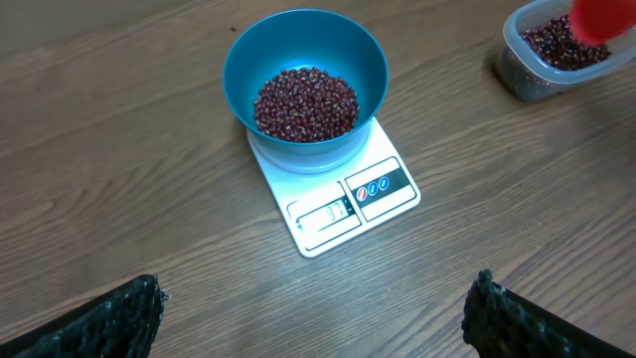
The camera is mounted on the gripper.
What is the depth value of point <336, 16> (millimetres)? 350 millimetres
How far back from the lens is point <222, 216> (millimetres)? 375 millimetres
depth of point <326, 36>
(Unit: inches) 14.7 inches
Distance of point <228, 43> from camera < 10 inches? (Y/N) N
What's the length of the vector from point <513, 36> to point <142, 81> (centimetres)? 48.4 centimetres
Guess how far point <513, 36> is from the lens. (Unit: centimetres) 38.4 centimetres
